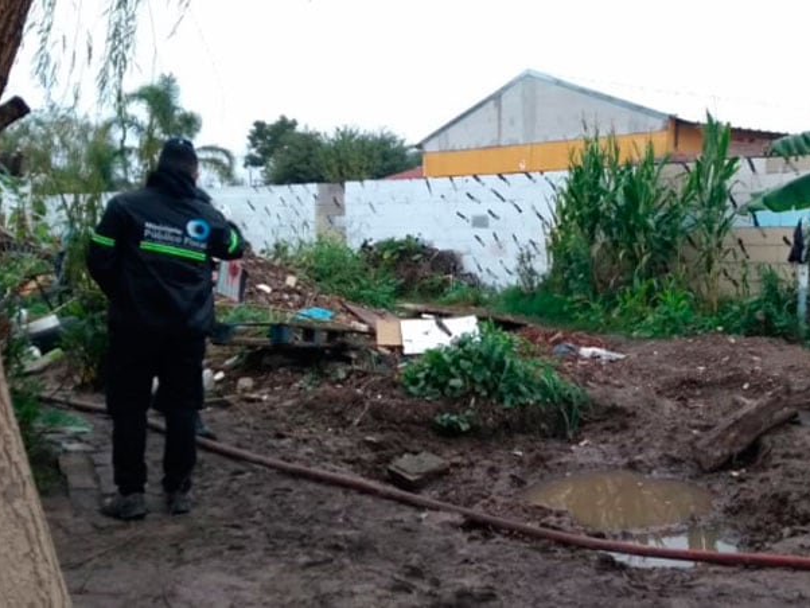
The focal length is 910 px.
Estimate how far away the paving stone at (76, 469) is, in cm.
516.0
